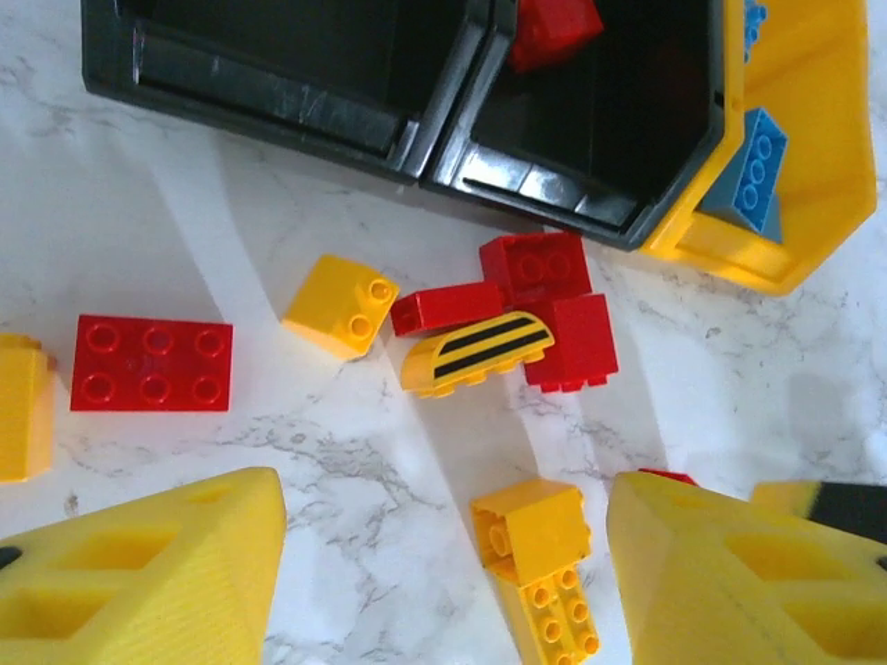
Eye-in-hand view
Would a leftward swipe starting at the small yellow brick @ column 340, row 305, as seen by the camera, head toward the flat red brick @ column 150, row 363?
Yes
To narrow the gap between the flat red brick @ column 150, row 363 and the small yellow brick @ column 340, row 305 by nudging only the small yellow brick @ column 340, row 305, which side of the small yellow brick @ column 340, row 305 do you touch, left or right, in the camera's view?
Right
